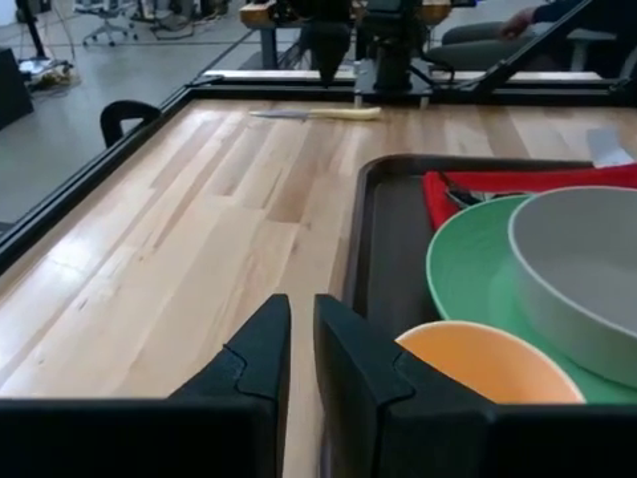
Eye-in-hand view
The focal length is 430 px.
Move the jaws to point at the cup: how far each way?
9.9 cm to the right / 7.6 cm down.
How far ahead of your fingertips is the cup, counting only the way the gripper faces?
9.5 cm.
